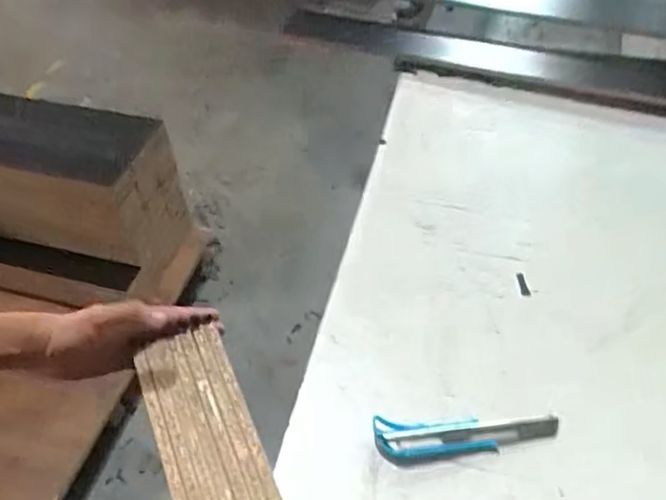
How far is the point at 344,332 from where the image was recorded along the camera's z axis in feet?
2.527

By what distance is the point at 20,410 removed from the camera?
140.7cm

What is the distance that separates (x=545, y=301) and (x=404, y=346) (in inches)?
7.46

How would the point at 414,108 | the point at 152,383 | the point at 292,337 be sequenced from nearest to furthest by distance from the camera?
the point at 152,383
the point at 414,108
the point at 292,337

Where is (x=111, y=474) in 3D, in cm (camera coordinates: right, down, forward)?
(-51.5, 52.3, 147.4)

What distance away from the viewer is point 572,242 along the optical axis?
0.847 meters

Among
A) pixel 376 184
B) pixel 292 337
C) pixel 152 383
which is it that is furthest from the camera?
pixel 292 337

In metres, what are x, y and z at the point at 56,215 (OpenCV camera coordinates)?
(-0.699, -0.086, 1.598)

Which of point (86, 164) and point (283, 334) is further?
point (283, 334)

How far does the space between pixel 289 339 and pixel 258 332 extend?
0.091 meters

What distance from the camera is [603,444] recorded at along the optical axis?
666mm

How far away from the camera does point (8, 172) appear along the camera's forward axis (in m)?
1.536

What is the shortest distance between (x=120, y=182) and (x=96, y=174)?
0.068 metres

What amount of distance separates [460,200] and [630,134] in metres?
0.297

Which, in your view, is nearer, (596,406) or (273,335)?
(596,406)

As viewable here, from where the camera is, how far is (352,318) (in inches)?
30.82

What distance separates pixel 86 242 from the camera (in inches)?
65.25

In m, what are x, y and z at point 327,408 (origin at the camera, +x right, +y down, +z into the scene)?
(-0.006, 0.176, 0.704)

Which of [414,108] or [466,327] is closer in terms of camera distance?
[466,327]

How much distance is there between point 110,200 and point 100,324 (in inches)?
40.05

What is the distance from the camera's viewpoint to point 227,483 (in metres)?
0.559

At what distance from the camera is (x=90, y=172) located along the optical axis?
5.102ft

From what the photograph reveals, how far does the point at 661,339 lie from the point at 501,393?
0.216 metres
